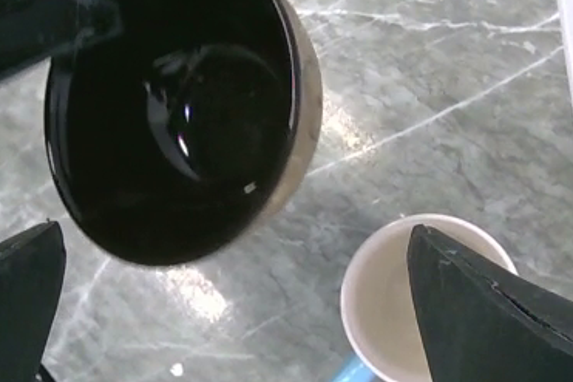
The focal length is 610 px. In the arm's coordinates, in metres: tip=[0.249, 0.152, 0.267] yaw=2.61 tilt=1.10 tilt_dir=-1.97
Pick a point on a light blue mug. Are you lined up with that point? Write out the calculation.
Light blue mug: at (374, 300)
Going straight down, the gripper lands at: (351, 274)
Gap right in the picture ~ 0.021 m
Gap up in the picture ~ -0.016 m
Picture right, in the arm's axes = (cos(yaw), sin(yaw)) = (cos(2.61), sin(2.61)) = (-0.862, 0.507)
Picture up, in the arm's axes = (-sin(yaw), cos(yaw)) = (-0.507, -0.862)
Move = gap right * picture right + gap up * picture up = 0.021 * (-0.862, 0.507) + (-0.016) * (-0.507, -0.862) = (-0.010, 0.024) m
Goal = tip + move = (0.249, 0.152) + (-0.010, 0.024) = (0.239, 0.176) m
Distance to move = sqrt((-0.010)**2 + 0.024**2) = 0.026 m
Lined up (within 0.02 m)? 0.026 >= 0.02, so no
